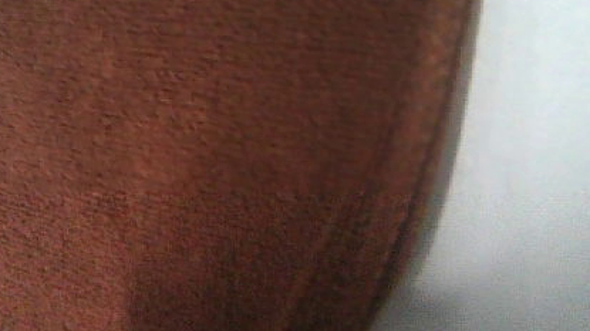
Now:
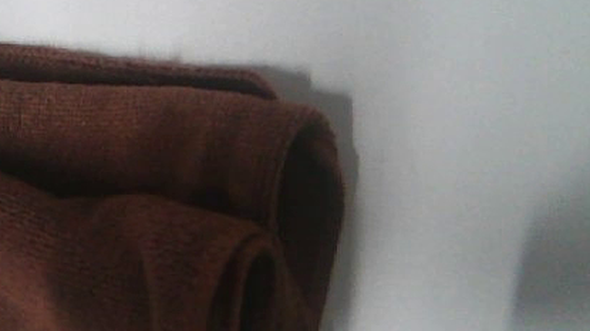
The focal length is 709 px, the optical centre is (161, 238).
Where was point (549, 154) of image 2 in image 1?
out of view
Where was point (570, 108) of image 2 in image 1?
out of view
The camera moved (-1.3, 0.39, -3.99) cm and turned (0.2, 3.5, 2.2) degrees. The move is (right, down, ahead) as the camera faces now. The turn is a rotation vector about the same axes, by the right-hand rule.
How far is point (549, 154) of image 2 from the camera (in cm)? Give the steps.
Match in image 1: out of view, so can't triangulate
Depth by eye ≈ 14.1 cm
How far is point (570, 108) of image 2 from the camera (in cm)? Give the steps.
Match in image 1: out of view, so can't triangulate
Depth by eye ≈ 13.7 cm
